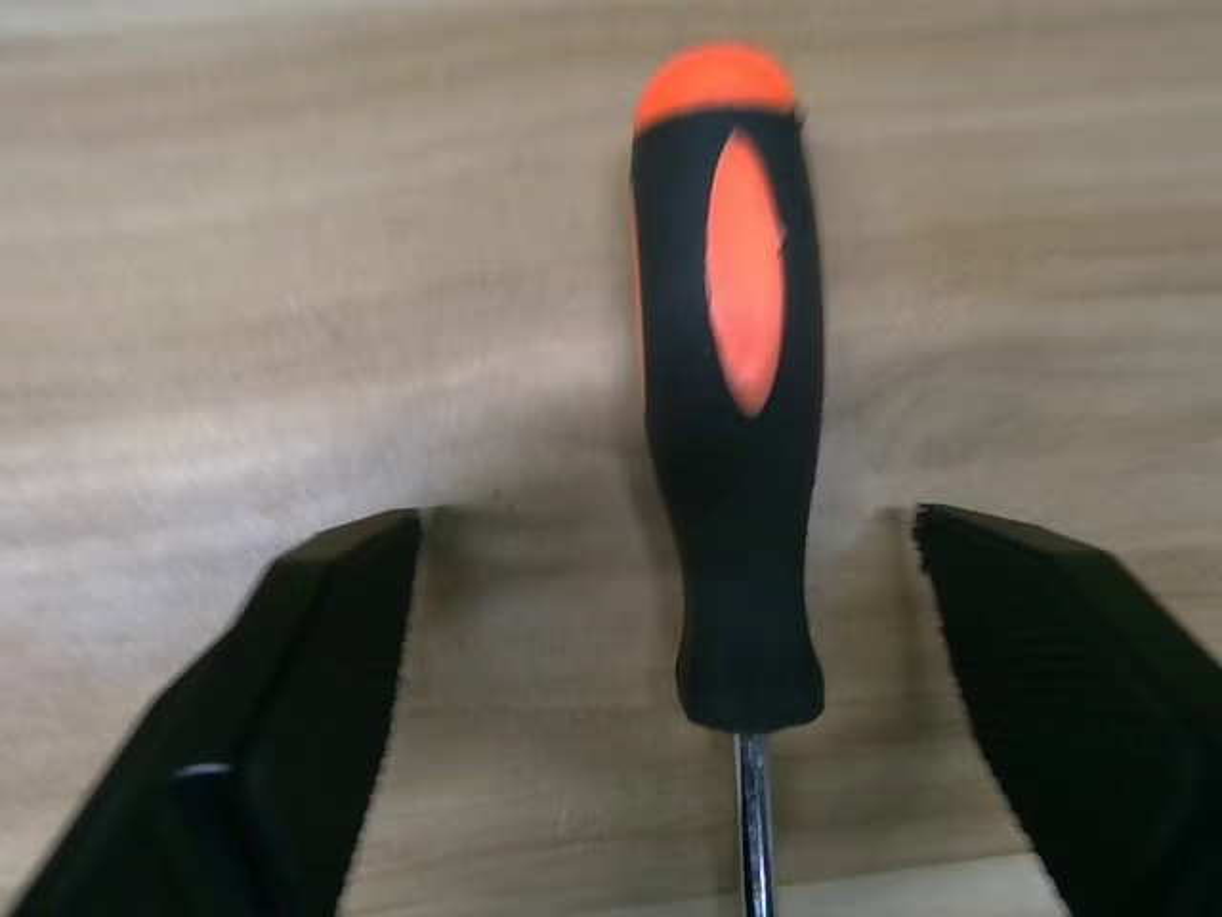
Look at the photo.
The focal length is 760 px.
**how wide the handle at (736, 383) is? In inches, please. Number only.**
0.9

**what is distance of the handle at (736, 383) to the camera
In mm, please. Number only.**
92

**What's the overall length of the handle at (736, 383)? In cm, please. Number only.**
8.6

